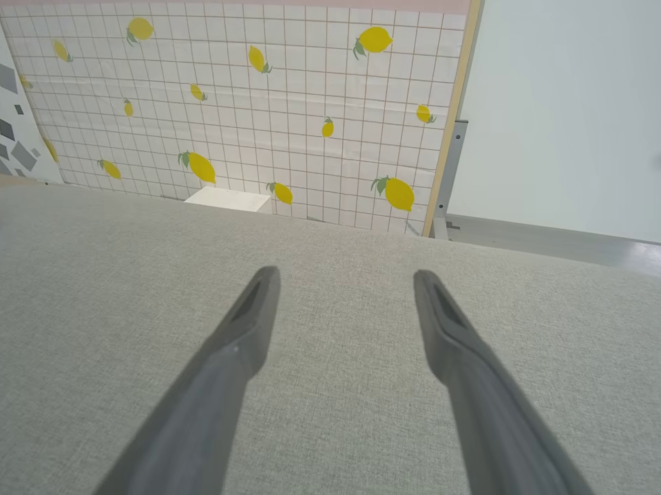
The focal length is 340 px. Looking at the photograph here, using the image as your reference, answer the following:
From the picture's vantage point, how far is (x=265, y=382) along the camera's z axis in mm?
247

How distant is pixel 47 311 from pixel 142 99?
846 mm

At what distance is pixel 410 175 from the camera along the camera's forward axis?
876mm

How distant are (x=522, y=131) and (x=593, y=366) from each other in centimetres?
81.3

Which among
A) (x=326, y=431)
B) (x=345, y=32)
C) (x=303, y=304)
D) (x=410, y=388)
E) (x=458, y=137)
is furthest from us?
(x=458, y=137)

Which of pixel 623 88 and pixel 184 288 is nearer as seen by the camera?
pixel 184 288

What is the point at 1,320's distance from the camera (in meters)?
0.286

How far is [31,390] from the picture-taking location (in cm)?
23.6

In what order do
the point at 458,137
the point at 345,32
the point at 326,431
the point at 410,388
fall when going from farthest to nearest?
the point at 458,137 → the point at 345,32 → the point at 410,388 → the point at 326,431

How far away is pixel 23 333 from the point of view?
276 mm

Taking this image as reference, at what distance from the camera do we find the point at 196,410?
0.219ft

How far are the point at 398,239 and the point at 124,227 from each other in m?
0.344

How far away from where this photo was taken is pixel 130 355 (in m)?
0.262

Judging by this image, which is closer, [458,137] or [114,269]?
[114,269]

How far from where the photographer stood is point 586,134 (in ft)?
2.842

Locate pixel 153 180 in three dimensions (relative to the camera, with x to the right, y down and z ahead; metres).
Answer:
(-0.566, -0.215, 1.092)

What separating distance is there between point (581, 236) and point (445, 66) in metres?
0.691

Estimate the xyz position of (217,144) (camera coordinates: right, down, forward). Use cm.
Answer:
(-31.6, -29.1, 96.5)

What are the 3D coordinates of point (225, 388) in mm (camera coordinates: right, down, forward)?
(-23, 31, 75)

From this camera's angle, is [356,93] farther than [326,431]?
Yes

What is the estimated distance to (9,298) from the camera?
308 millimetres

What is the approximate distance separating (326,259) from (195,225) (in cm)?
18.2

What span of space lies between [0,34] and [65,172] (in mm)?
422
